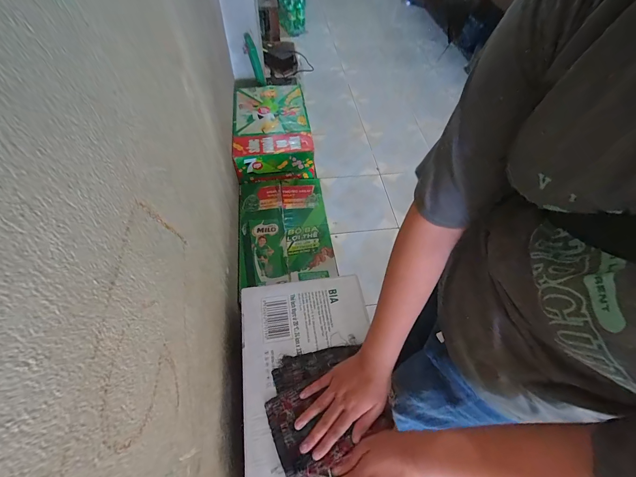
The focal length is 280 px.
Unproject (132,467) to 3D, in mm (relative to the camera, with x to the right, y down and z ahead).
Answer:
(-139, 171, 210)

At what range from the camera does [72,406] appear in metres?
0.160

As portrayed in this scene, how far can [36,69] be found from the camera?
0.520 feet

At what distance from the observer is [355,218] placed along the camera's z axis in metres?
1.505

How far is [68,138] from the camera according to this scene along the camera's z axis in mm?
177

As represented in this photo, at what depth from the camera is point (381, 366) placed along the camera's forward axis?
42.7 centimetres

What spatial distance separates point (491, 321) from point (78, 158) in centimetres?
43.7

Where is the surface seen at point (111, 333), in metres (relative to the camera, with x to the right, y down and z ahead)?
(-0.147, 0.068, 0.200)

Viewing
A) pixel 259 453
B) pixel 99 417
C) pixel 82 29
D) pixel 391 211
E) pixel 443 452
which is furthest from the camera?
pixel 391 211

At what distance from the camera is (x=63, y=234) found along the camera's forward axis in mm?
165

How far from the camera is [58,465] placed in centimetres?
14.7

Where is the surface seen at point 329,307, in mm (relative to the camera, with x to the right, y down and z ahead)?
(23, 133, 544)

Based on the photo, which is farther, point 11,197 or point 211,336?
point 211,336

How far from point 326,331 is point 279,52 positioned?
129.7 centimetres

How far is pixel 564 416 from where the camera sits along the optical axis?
346 mm

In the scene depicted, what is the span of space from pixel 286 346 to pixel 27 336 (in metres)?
0.399

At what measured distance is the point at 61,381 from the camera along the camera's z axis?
154 mm

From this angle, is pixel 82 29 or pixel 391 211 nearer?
pixel 82 29

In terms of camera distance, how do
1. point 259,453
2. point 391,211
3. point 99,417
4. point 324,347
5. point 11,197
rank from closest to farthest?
point 11,197
point 99,417
point 259,453
point 324,347
point 391,211

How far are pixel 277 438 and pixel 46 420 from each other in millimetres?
349

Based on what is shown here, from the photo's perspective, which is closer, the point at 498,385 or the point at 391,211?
the point at 498,385

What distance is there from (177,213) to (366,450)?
16.52 inches

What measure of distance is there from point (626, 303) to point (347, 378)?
1.138 feet
